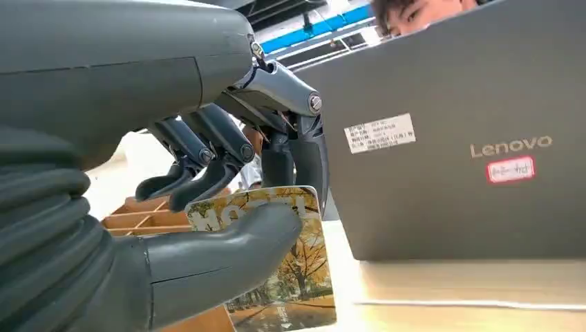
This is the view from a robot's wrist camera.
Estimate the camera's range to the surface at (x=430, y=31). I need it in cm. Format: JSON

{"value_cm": 24.4}

